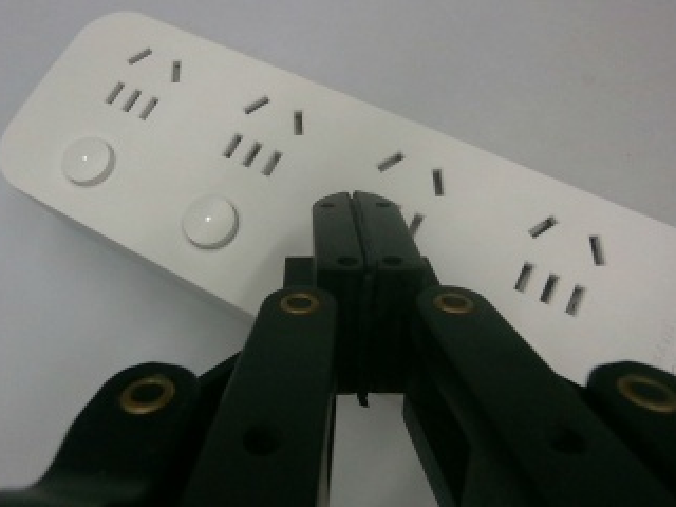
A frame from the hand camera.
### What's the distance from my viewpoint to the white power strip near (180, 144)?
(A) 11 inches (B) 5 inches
(B)

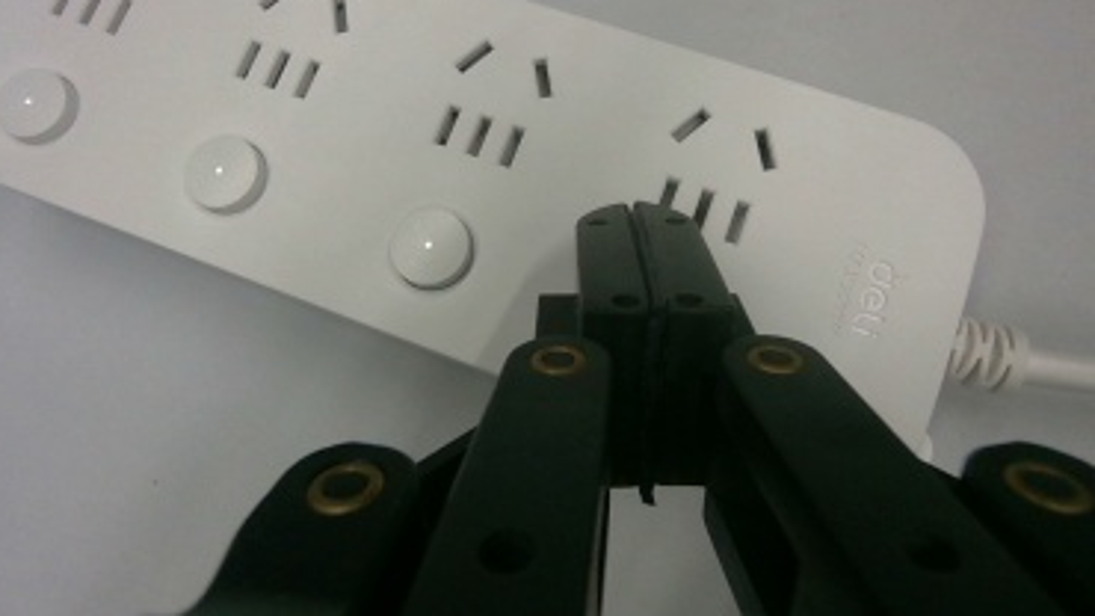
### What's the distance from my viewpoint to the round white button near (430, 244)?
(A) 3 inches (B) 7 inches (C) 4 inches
(C)

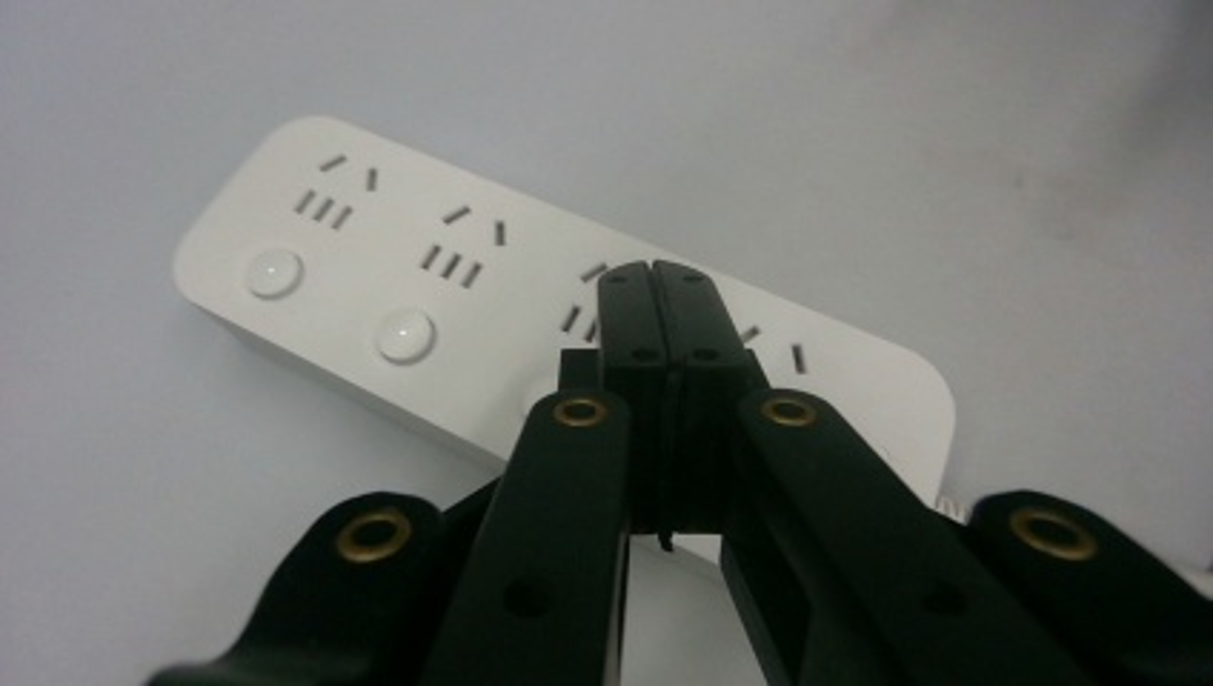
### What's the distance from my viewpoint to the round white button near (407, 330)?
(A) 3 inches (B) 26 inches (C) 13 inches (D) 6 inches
(D)

